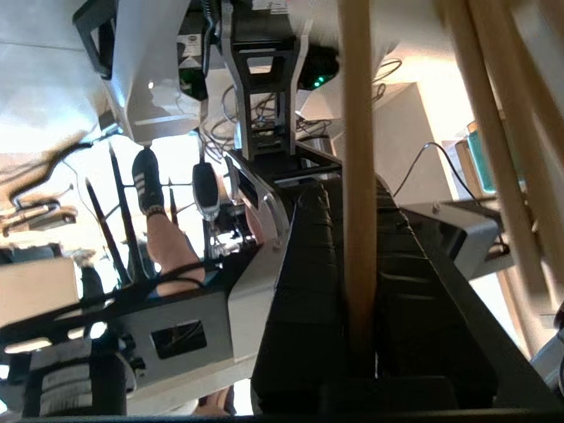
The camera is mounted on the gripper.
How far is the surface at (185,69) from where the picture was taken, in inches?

28.0

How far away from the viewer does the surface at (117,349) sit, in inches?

15.1

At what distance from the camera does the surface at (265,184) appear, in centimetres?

57.1

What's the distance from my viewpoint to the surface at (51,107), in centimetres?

110.2

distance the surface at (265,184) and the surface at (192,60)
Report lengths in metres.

0.289

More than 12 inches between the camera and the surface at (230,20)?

yes

